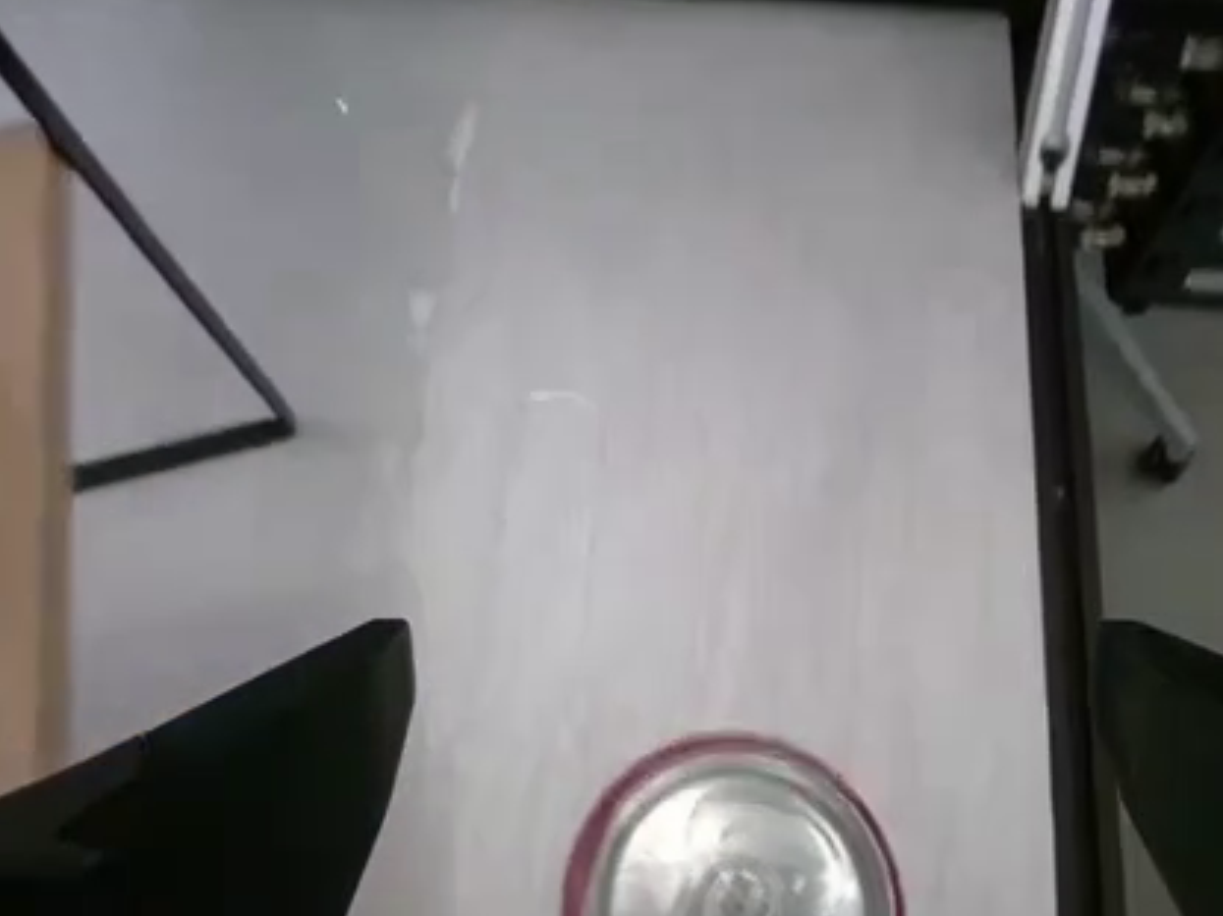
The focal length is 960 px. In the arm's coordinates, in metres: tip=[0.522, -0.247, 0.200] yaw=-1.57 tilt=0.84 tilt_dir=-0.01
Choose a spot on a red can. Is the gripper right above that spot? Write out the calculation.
Red can: pixel (735, 899)
Spot straight below the gripper: (709, 793)
Error right in the image ≈ 0.005 m
Error up in the image ≈ -0.018 m
Image right, in the arm's axes = (cos(yaw), sin(yaw)) = (cos(-1.57), sin(-1.57)) = (0.001, -1.000)
Image up, in the arm's axes = (-sin(yaw), cos(yaw)) = (1.000, 0.001)
Move = error right × image right + error up × image up = 0.005 × (0.001, -1.000) + (-0.018) × (1.000, 0.001) = (-0.018, -0.005) m
Goal = tip + move = (0.522, -0.247) + (-0.018, -0.005) = (0.504, -0.252) m
Distance to move = √((-0.018)² + (-0.005)²) = 0.019 m
Lined up (within 0.02 m)? 0.019 < 0.02, so yes
